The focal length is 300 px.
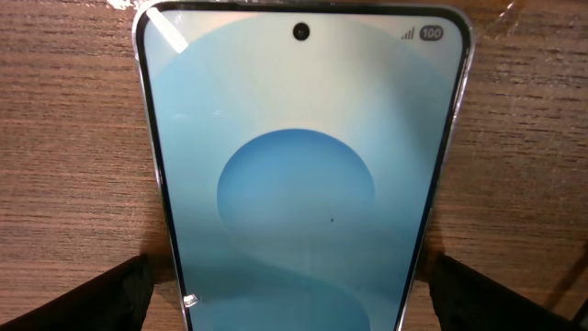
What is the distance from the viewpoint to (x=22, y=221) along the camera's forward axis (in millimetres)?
91

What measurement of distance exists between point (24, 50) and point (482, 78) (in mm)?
113

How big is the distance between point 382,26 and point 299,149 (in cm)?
3.4

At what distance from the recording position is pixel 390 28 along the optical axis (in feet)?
0.214

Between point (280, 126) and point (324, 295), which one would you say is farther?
point (324, 295)

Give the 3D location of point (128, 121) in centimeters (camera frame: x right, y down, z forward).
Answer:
(-4.5, -1.2, 7.9)

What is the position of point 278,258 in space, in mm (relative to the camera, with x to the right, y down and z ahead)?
(-5, 28, 90)

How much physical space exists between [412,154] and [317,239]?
0.036 m

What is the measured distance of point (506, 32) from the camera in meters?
0.070

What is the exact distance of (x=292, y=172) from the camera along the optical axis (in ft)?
0.257

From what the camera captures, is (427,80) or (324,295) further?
(324,295)

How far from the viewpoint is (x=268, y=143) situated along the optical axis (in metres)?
0.075

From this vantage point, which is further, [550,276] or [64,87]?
[550,276]

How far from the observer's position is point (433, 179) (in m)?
0.082

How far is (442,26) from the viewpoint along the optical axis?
66mm

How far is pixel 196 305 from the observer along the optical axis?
0.099 meters

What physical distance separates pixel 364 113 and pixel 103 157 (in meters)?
0.072

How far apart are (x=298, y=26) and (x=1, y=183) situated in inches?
3.78

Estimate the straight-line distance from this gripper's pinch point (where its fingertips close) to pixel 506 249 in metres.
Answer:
0.070

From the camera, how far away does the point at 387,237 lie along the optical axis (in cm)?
8.8

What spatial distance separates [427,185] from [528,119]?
31mm

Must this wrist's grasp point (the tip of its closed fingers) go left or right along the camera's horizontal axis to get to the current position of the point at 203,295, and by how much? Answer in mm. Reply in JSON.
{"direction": "left", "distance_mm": 29}

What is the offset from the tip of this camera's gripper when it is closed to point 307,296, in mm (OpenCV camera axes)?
(5, 9, 2)

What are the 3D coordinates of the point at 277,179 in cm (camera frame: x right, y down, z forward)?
(-0.5, 0.4, 7.9)
